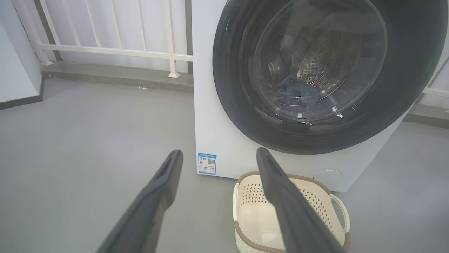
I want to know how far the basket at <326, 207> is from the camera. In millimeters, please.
504mm or so.

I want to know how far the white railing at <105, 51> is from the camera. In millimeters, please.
1247mm or so.

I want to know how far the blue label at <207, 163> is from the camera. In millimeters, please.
639mm or so.

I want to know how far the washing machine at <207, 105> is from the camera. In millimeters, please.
493mm or so.

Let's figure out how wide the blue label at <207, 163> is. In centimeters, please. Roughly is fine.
I'd estimate 7cm.

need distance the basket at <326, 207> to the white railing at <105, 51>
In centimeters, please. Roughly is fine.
Straight line: 166cm.

